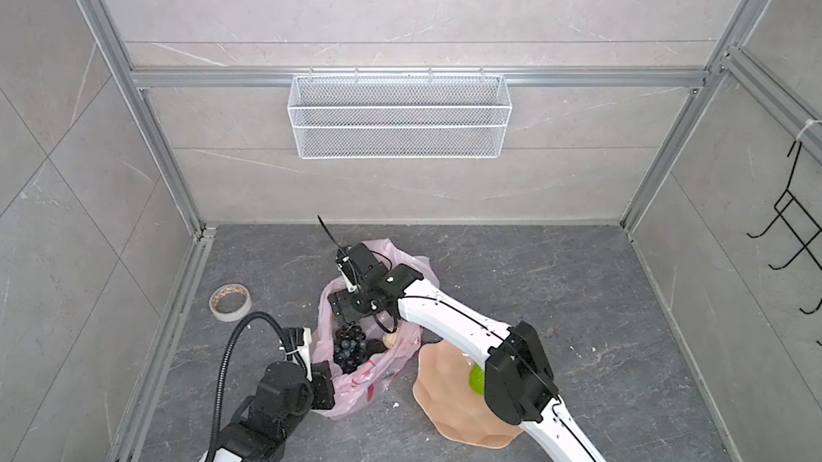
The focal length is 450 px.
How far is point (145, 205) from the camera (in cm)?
103.1
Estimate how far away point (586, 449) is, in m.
0.655
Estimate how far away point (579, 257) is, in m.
1.166
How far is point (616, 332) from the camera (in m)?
1.025
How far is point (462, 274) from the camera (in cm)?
112.4
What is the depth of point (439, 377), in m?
0.929
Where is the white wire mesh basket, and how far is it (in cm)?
(336, 121), 95.5 cm
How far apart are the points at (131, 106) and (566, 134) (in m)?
0.964
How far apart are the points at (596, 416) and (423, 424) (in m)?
0.346
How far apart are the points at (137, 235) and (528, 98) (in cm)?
90.7
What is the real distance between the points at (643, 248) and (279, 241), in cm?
98.1
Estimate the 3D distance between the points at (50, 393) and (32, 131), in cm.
42.2
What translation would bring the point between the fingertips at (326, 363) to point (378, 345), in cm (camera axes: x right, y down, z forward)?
9.5, -1.7, 9.5
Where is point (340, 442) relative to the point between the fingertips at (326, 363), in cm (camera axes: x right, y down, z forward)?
2.6, 15.3, 0.8
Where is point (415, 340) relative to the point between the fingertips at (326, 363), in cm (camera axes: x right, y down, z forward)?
16.9, -3.8, 2.9
